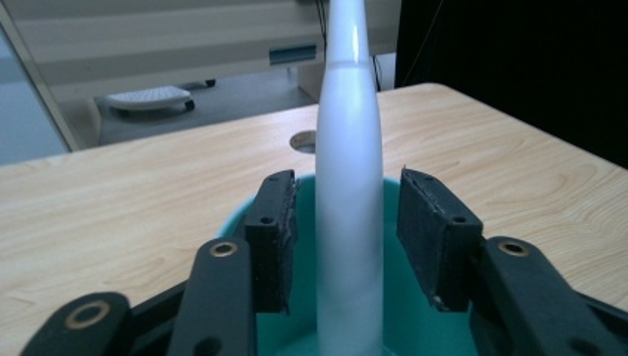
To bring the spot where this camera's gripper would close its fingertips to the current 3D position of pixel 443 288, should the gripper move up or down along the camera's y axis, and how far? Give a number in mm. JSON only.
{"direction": "down", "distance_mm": 19}

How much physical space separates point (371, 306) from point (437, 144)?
0.282m

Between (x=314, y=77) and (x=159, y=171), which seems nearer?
(x=159, y=171)

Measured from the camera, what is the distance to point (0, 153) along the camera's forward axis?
112.0cm

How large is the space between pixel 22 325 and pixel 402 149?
32.0cm

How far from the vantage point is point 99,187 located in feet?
0.933

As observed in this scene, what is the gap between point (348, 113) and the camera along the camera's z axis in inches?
3.49

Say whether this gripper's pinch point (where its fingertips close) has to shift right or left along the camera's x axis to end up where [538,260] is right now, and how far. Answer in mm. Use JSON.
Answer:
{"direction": "right", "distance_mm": 34}

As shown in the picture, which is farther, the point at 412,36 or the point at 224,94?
the point at 224,94

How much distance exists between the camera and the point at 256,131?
0.367 metres

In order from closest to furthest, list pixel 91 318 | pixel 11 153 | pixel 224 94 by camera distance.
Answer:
pixel 91 318
pixel 11 153
pixel 224 94

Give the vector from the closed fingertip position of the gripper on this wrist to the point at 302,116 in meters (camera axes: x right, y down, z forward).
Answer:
(-0.024, -0.084, 0.283)

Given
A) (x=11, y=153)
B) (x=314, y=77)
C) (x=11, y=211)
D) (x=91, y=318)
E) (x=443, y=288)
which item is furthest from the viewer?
(x=314, y=77)

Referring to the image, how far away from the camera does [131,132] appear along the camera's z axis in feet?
5.321

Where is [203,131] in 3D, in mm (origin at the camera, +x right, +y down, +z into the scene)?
(-127, -54, 367)

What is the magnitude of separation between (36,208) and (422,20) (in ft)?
4.133

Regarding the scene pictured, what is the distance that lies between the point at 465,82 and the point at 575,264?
1.156m

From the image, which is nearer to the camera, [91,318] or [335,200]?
[91,318]

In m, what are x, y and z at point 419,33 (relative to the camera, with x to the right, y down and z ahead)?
(0.396, -0.543, 1.200)

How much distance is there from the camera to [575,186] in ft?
0.934

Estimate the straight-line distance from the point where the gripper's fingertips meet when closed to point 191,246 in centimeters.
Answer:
15.6

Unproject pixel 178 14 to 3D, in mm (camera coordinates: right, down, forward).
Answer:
(-482, -583, 1134)

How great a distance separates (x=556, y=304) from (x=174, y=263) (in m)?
0.217

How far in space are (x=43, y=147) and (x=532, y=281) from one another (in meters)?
1.516

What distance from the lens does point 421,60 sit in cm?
124.4

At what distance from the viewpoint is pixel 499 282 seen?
58mm

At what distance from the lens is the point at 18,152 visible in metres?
1.139
